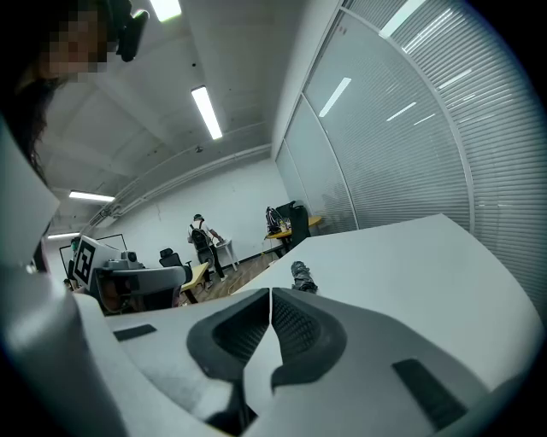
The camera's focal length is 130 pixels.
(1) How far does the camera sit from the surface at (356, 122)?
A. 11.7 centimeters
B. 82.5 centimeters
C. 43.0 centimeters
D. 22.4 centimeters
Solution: B
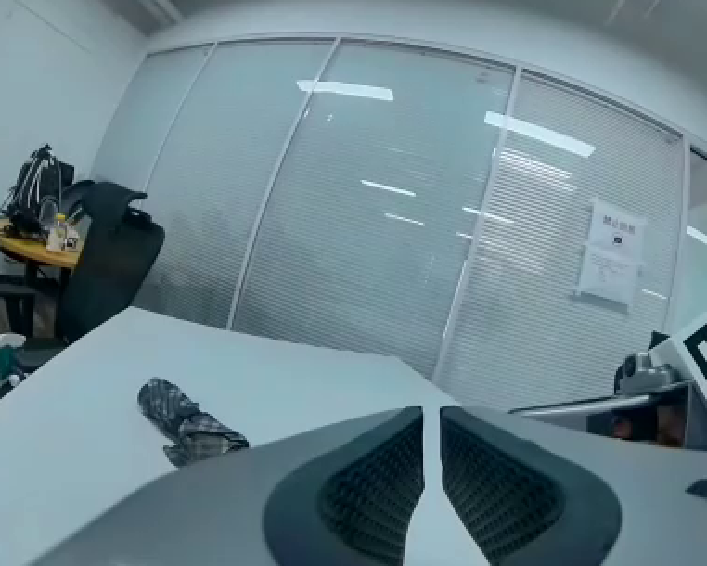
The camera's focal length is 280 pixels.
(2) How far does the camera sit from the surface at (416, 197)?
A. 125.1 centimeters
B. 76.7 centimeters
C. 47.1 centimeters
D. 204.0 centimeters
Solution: A
